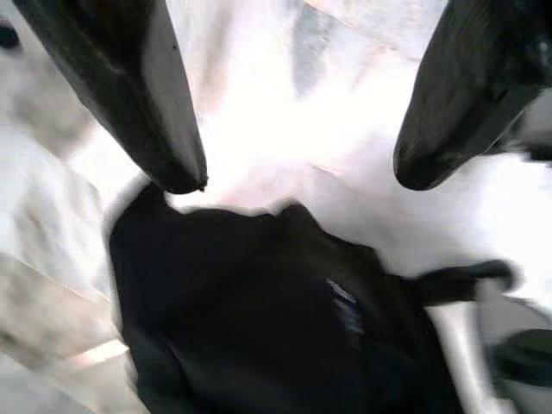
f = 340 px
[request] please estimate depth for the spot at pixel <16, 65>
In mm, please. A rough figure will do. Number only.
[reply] 928
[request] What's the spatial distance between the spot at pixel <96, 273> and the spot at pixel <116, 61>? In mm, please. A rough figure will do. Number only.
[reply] 952
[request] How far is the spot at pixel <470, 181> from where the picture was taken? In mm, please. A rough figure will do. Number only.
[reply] 637
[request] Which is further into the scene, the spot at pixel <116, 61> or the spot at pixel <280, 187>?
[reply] spot at pixel <280, 187>
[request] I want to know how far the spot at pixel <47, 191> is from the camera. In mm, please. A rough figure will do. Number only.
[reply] 934
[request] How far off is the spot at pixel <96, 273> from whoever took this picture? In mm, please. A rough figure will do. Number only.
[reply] 906
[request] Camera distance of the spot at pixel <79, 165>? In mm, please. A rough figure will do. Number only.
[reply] 898
